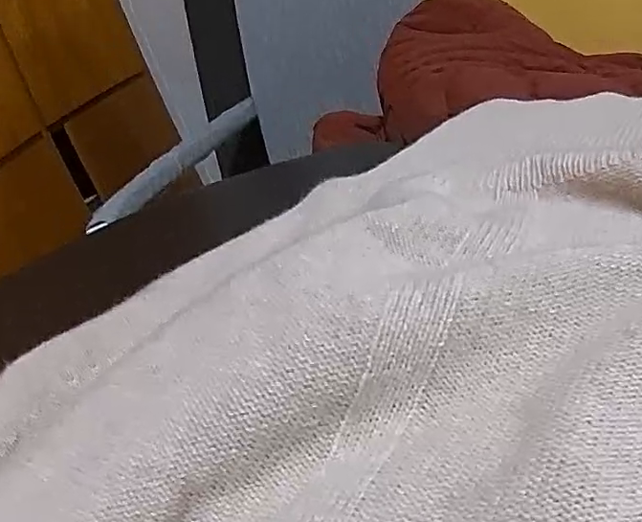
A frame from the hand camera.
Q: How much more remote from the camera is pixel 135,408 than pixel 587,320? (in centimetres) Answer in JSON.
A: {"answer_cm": 2.6}
